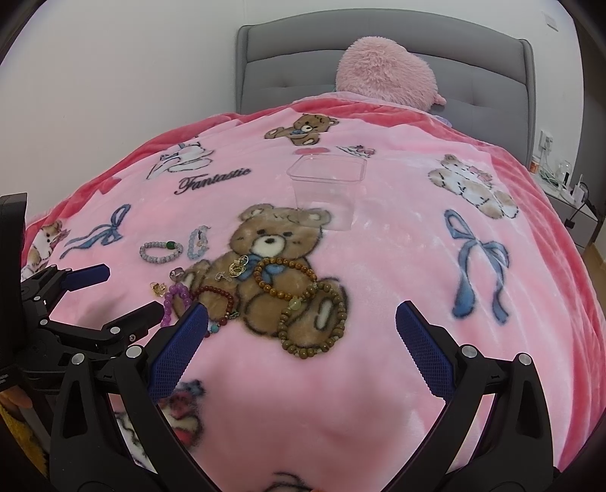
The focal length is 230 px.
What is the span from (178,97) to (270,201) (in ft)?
3.115

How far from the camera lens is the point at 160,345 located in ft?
0.220

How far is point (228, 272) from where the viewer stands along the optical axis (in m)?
0.256

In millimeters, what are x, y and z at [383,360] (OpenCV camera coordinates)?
(67, 100, 164)

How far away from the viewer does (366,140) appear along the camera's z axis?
58.3 centimetres

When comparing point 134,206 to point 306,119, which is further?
point 306,119

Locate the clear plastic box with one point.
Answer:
[327,189]

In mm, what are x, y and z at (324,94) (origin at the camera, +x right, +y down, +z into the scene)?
(88, -549, 759)

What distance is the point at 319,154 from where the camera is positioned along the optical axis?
49.8 cm

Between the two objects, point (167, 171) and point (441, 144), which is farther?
point (441, 144)

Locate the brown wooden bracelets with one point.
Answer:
(314, 321)

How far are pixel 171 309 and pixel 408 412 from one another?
0.814ft

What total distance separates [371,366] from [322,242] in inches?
6.42

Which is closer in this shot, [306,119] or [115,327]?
[115,327]

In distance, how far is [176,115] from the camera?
886 mm

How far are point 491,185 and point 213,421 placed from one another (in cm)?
64.2

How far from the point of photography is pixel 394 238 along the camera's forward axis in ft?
0.906

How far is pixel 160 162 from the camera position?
1.817ft

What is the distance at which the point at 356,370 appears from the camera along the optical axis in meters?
0.160
